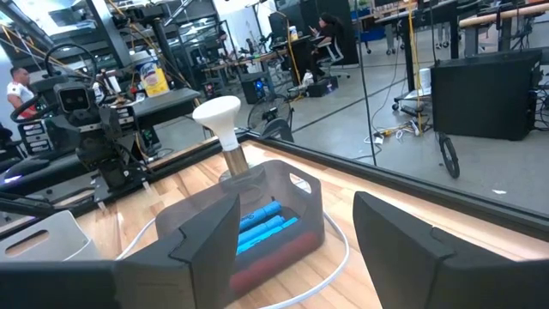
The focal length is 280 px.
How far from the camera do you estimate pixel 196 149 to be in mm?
830

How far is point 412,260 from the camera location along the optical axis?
70mm

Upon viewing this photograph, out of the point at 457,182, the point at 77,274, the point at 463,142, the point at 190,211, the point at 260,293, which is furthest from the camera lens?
the point at 463,142

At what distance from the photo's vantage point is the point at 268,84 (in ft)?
14.521

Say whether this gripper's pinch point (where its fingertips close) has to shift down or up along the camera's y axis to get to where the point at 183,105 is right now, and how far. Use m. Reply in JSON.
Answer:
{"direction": "up", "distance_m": 0.205}

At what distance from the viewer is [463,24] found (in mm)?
1952

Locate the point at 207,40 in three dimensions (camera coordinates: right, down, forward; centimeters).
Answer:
(-104.2, -185.3, 442.7)

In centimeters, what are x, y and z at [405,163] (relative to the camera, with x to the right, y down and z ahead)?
(98.5, 5.2, 204.3)

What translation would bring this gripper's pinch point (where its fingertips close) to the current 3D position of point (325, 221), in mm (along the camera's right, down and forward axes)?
(66, 75, 288)

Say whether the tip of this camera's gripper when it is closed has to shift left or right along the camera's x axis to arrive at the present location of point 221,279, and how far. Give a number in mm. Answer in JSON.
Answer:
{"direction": "left", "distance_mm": 25}

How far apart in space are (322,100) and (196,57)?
2.133 metres

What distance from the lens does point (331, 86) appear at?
4.447 meters

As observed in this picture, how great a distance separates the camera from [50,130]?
488 mm

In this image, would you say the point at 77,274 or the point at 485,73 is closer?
the point at 77,274

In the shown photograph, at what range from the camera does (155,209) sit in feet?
1.911

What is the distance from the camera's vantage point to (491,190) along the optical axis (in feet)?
5.031

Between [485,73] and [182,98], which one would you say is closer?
[182,98]

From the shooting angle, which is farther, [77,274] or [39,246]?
[39,246]

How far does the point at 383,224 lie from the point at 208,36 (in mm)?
4861

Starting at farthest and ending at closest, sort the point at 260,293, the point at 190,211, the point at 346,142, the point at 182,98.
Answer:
1. the point at 346,142
2. the point at 182,98
3. the point at 190,211
4. the point at 260,293

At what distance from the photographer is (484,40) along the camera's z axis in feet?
6.818

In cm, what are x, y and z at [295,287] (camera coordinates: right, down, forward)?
(2.6, 14.7, 30.8)

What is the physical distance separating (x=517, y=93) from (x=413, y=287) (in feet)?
7.544

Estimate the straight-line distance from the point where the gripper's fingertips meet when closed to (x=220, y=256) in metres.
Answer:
0.042

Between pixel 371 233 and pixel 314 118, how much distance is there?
349.3 cm

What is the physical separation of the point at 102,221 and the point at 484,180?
192.8 cm

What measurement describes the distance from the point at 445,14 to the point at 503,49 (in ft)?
1.608
